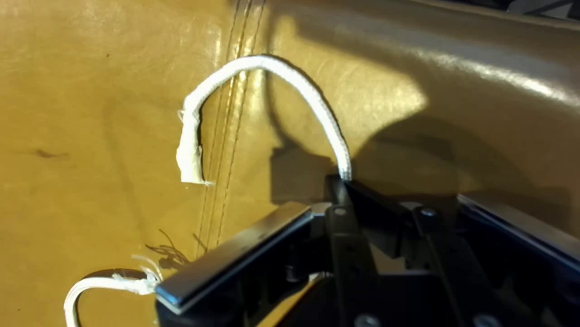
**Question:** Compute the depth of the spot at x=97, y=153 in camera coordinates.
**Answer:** 19.8 cm

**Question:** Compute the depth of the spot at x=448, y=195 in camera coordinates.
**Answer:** 15.5 cm

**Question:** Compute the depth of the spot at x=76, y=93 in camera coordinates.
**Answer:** 18.9 cm

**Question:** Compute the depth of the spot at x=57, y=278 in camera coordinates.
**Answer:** 23.6 cm

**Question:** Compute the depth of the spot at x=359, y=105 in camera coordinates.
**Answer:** 15.4 cm

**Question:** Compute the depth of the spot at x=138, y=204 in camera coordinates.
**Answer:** 20.3 cm

